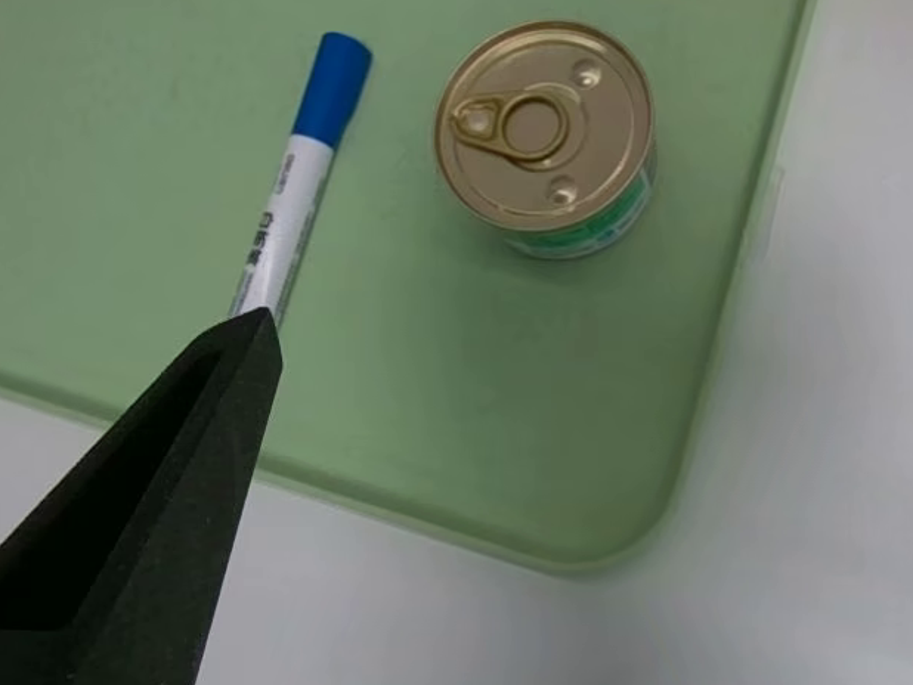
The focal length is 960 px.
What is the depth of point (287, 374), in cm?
32.5
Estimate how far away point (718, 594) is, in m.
0.285
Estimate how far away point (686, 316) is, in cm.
30.1
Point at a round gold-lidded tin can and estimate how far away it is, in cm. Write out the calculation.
Location: (541, 120)
Opposite edges: (545, 22), (545, 257)
Size in pixels = 257 - 22 = 235 px
Physical size ~ 7.0 cm
Depth = focal length * physical size / size in pixels = 960 * 7.0 / 235 = 28.6 cm
